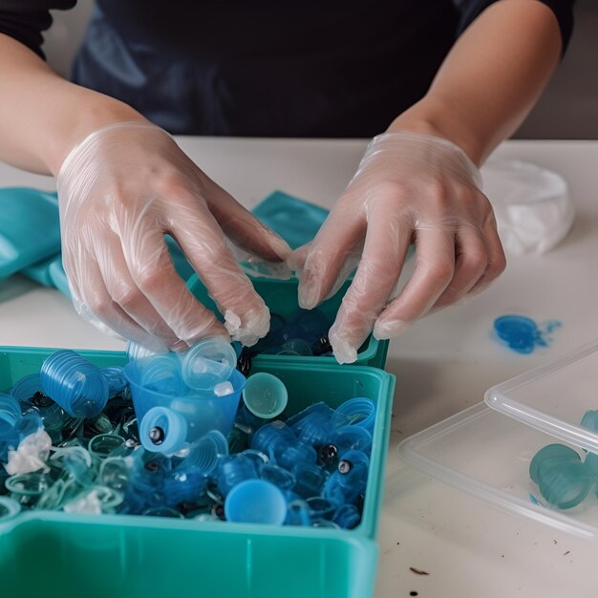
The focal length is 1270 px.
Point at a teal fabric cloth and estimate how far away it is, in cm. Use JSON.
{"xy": [290, 217], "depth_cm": 91.0}
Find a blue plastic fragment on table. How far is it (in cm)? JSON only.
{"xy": [523, 332], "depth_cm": 80.8}
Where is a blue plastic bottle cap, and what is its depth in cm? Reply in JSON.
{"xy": [74, 383], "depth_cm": 68.0}
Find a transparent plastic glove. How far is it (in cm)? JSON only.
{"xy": [134, 245], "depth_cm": 68.0}
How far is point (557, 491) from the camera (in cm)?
66.9
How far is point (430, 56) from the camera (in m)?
1.07
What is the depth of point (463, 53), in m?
0.88
